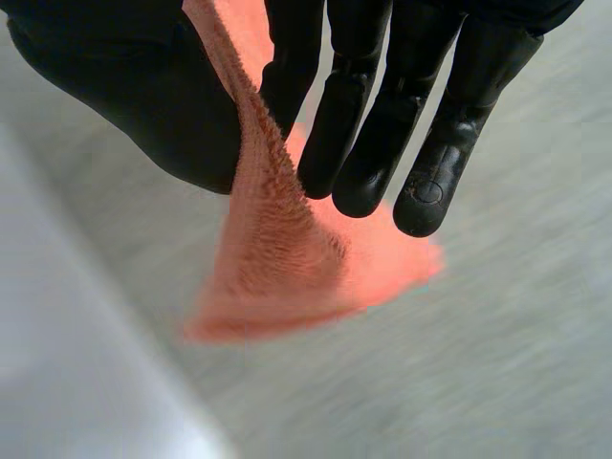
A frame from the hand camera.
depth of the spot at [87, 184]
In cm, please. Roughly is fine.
The depth is 65 cm.
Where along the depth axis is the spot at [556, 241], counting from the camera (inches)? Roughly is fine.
It's about 25 in away.
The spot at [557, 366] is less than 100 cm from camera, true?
yes
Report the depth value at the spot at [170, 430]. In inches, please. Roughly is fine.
It's roughly 23 in from the lens.
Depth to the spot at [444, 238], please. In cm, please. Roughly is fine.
Estimated at 64 cm.
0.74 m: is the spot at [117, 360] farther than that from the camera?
no
